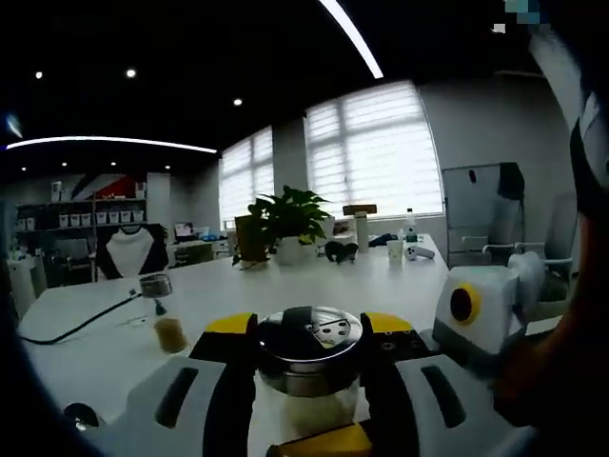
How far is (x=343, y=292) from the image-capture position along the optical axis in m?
0.495

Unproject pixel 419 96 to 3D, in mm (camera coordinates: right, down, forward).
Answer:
(1320, -1581, 1797)

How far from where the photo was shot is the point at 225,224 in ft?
13.209

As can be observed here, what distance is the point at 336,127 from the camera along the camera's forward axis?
8.232 feet

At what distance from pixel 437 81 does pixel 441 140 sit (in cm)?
84.7

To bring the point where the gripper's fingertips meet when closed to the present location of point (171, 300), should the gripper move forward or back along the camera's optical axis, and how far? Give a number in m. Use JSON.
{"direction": "forward", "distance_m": 0.116}

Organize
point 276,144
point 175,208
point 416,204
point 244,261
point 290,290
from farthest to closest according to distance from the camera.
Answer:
point 175,208 → point 276,144 → point 416,204 → point 244,261 → point 290,290

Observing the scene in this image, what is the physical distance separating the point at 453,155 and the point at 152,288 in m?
2.456

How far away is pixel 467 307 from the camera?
8.8 cm

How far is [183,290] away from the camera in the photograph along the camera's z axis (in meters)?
0.533

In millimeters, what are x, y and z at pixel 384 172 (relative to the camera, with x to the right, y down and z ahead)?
(879, -636, 2209)

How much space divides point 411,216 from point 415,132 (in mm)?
1555

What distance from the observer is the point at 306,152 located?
9.019 feet

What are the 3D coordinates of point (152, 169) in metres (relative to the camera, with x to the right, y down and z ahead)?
(-4.014, -1.430, 3.753)

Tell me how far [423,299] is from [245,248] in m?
0.905

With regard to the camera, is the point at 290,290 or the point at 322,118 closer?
the point at 290,290

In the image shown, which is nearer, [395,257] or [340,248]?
[395,257]

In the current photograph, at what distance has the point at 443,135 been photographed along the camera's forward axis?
5.592ft

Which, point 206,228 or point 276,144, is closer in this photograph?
point 276,144

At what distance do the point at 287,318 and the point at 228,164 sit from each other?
4.415 meters

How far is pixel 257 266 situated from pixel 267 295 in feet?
1.417

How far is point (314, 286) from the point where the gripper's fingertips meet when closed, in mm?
463

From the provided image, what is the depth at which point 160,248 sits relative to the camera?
2.777ft

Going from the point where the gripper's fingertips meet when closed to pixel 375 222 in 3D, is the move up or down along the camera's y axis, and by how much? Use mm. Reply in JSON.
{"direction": "up", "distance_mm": 98}

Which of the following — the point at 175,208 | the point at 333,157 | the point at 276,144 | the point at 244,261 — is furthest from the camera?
the point at 175,208

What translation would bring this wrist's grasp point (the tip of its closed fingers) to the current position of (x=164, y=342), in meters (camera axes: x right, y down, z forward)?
(-0.227, 0.131, 0.085)

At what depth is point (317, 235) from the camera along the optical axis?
103.8cm
